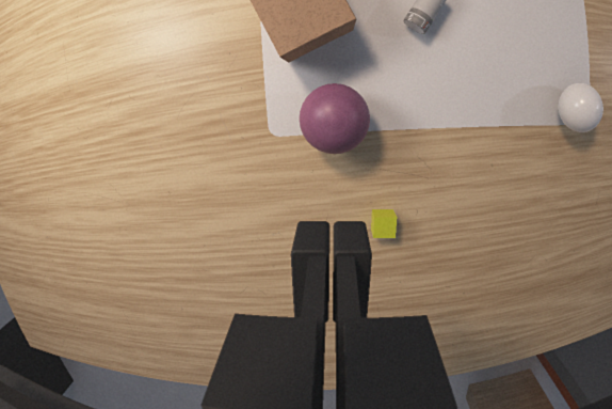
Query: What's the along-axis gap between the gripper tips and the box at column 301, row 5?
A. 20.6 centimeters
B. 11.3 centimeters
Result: A
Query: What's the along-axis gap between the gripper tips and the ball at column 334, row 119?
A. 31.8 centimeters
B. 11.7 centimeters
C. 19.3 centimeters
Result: C
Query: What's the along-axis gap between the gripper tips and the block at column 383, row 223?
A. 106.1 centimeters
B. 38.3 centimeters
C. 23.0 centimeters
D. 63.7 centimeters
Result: C
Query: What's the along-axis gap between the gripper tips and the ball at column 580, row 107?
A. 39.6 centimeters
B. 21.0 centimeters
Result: B
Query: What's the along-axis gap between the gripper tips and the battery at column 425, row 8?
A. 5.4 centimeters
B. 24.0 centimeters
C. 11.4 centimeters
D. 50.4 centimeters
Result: B
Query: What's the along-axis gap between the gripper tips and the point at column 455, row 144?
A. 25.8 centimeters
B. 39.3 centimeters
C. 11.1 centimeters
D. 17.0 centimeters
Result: A
